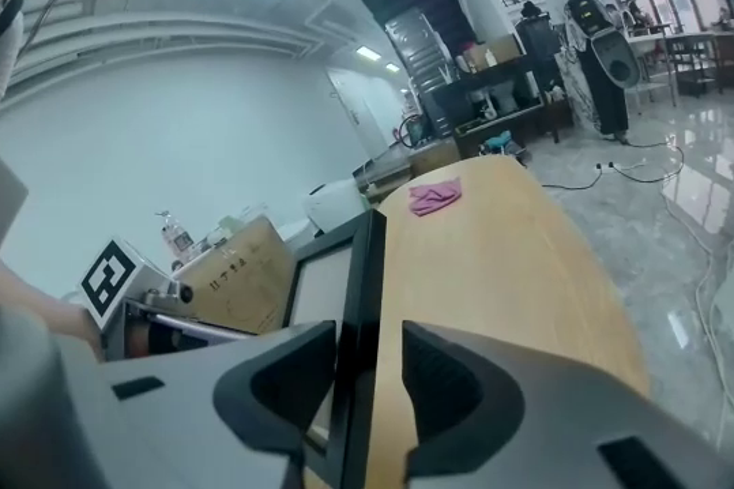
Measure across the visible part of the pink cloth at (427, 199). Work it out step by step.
True span ~ 14.7 cm
Endpoints: (410, 203), (460, 192)
Span in the image = sqrt((460 - 410)**2 + (203 - 192)**2) = 51 px
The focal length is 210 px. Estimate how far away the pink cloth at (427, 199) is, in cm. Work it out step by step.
Depth = focal length * true span / span in the image = 210 * 14.7 / 51 = 60.5 cm
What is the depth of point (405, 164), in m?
2.61
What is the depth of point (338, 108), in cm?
336.3
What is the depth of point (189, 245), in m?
0.85
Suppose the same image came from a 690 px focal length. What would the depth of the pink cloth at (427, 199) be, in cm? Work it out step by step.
Depth = focal length * true span / span in the image = 690 * 14.7 / 51 = 198.9 cm
